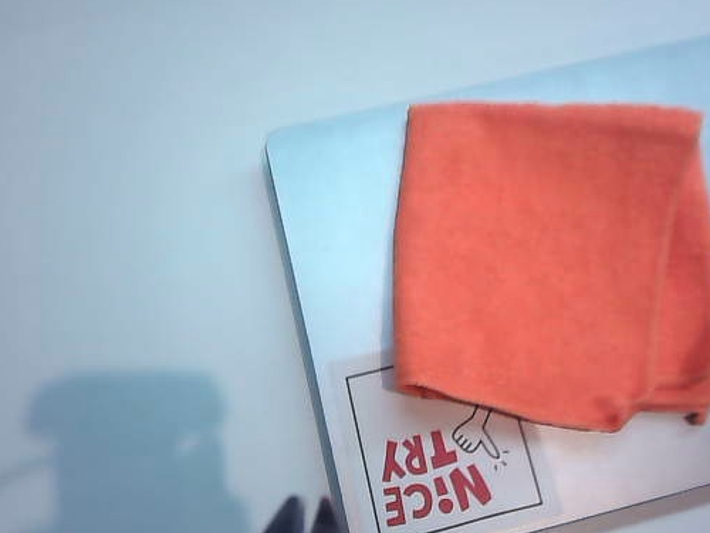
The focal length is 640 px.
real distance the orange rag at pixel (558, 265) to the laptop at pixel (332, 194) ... 12.0 centimeters.
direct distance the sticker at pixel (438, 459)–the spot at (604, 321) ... 10.1 centimeters.
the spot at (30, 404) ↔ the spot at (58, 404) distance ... 1.4 centimeters.
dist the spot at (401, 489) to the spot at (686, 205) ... 19.2 centimeters.
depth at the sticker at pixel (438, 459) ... 29.9 centimeters.
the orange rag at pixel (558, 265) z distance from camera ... 30.7 centimeters.
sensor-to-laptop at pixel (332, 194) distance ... 33.8 centimeters.
